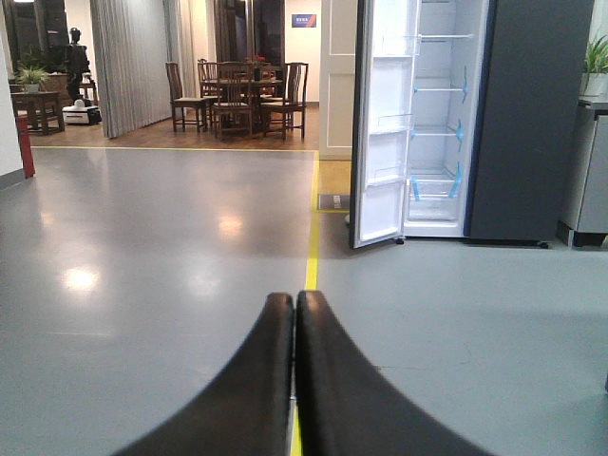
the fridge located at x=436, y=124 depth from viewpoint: 3.03 m.
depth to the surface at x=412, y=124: 2.48 m.
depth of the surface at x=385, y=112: 2.40 m.
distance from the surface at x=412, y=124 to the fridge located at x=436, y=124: 0.64 m.
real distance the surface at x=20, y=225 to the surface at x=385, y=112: 2.40 m.
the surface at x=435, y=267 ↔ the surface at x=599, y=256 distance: 0.94 m.
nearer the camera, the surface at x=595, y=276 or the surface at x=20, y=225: The surface at x=595, y=276.
